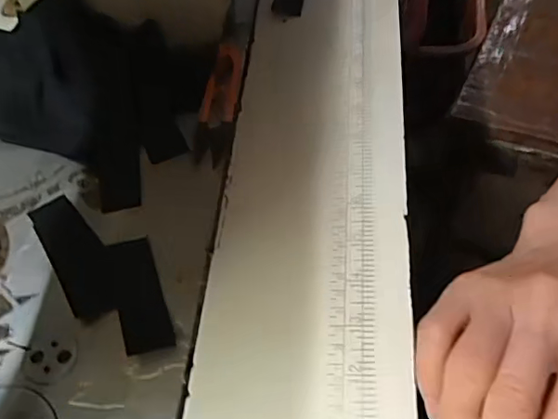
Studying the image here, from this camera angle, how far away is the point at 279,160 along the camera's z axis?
0.51 metres

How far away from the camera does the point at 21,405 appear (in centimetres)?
26.6

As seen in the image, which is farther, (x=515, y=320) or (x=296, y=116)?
(x=296, y=116)

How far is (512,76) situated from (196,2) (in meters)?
0.48

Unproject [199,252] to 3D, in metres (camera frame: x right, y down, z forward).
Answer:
(-0.044, 0.024, 0.305)

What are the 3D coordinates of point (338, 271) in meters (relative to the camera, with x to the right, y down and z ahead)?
(0.033, 0.034, 0.285)

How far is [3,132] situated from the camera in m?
0.37

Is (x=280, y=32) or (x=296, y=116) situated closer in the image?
(x=280, y=32)

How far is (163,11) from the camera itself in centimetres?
39.6

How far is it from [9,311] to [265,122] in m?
0.27

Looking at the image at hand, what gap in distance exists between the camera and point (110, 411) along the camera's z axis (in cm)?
25.9

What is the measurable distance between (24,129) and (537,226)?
32.5 cm

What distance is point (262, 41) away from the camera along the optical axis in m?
0.43

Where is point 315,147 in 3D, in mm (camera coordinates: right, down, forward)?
(36, -58, 508)

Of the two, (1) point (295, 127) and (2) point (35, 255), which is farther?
(1) point (295, 127)

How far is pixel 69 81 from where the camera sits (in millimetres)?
389

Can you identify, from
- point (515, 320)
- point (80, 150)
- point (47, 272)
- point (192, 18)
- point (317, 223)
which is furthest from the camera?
point (317, 223)

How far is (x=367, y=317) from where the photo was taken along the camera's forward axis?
0.27 metres

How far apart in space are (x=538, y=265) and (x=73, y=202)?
264 mm

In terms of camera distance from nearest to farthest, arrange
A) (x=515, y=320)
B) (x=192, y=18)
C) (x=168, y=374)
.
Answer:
(x=515, y=320), (x=168, y=374), (x=192, y=18)

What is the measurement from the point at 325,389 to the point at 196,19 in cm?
28.0

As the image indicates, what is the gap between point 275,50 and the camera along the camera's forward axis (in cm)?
43.8

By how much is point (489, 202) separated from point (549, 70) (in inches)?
10.13
